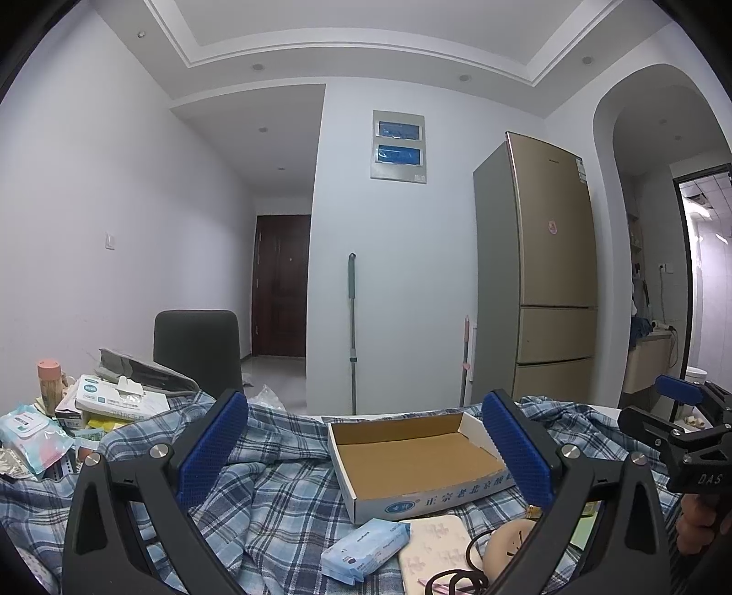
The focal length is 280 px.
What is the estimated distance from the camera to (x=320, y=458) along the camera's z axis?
35.0cm

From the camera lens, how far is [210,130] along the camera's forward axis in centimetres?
189.3

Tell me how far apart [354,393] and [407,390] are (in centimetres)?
29.5

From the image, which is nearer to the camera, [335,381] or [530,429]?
[530,429]

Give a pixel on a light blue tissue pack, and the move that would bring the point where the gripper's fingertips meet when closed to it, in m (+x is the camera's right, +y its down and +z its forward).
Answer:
[366,547], offset (0.001, 0.160, 0.037)

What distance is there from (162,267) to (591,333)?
9.347 ft

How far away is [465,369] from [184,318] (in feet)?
3.849

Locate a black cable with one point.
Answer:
(458, 581)

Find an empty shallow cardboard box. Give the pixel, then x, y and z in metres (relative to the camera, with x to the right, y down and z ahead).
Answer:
[435, 497], at (0.072, 0.195, 0.238)

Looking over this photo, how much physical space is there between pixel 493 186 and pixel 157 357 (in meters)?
1.703

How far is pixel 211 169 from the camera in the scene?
2.342 m

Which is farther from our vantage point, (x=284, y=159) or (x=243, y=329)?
(x=243, y=329)

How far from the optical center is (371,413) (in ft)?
4.910

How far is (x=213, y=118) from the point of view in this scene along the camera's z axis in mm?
1701

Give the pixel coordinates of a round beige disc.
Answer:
(508,545)

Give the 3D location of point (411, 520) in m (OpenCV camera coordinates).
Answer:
(0.046, 0.216, 0.225)

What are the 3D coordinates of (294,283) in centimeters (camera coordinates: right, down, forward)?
(-104.6, -38.1, 404.1)

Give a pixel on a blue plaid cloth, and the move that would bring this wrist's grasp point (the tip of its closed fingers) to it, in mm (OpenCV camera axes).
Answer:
[275, 458], offset (-118, 159, 184)

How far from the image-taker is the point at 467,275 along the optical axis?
1524 mm

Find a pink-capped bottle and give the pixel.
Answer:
[48, 380]

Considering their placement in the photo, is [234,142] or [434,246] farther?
[234,142]

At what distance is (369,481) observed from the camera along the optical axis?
30.9 cm

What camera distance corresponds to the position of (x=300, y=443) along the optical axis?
359mm
